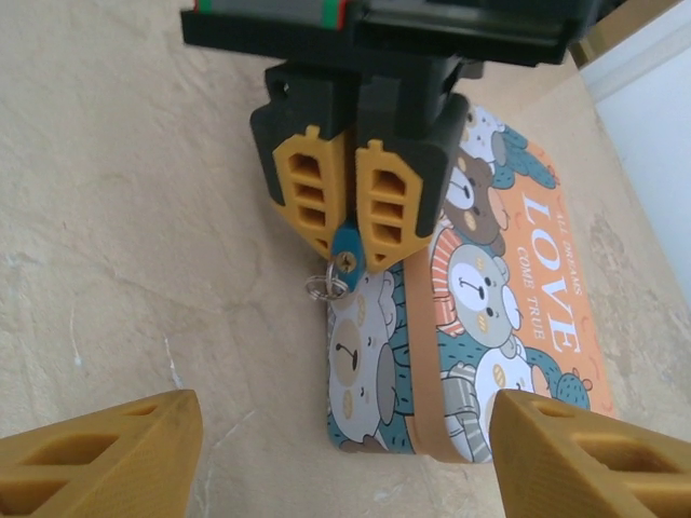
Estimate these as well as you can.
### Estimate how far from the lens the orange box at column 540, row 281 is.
20.9 centimetres, roughly.

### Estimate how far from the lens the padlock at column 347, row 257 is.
15.5 centimetres, roughly.

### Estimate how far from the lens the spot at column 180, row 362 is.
17.4 centimetres, roughly.

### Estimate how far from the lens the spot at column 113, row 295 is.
16.9 centimetres, roughly.

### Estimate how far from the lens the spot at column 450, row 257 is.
17.2 centimetres, roughly.

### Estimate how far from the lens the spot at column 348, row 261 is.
15.6 centimetres, roughly.

